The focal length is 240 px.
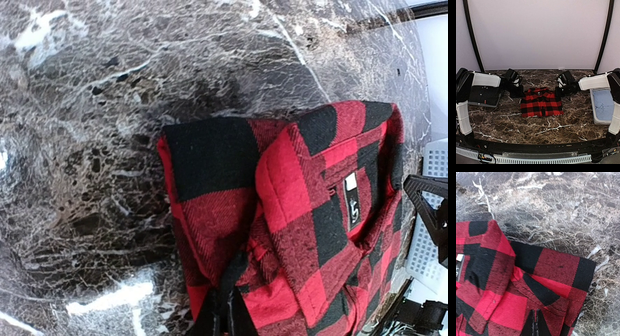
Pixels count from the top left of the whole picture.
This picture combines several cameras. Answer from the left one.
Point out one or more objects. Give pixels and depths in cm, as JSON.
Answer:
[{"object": "flannel", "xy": [294, 210], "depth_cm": 9.6}]

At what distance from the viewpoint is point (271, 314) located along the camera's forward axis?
103 mm

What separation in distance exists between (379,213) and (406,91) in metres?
0.27

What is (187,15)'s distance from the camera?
0.343 ft

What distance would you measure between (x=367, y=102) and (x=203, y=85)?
106 millimetres

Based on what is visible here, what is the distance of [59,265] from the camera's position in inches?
3.32

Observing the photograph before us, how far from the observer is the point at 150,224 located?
106 millimetres

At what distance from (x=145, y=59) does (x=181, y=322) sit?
0.14m

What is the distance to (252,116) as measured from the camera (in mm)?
130

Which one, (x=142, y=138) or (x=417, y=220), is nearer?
(x=142, y=138)

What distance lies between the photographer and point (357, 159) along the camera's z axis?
137 mm

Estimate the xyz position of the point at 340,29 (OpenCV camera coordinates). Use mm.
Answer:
(112, -128, 175)

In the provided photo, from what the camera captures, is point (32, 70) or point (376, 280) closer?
point (32, 70)

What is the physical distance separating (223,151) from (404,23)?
511mm

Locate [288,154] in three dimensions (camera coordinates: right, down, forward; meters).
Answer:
(0.028, -0.006, 0.093)

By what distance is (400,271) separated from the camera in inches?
14.39

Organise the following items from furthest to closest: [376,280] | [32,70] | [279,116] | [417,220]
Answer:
[417,220], [376,280], [279,116], [32,70]

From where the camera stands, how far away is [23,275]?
0.07 meters
